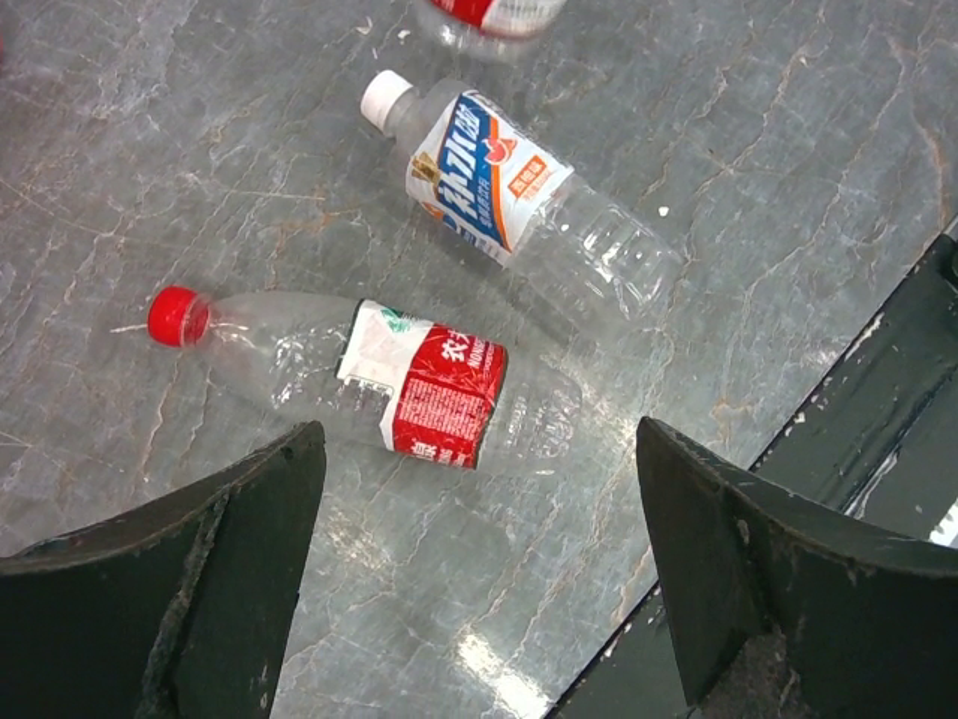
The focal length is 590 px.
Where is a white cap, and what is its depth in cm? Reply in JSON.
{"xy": [386, 86], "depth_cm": 32.1}
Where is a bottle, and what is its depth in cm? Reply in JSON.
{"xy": [394, 381], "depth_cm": 29.5}
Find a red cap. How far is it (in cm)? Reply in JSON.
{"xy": [177, 318], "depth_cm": 29.8}
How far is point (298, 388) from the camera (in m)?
0.30
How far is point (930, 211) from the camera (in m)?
0.40
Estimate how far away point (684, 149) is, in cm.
38.7
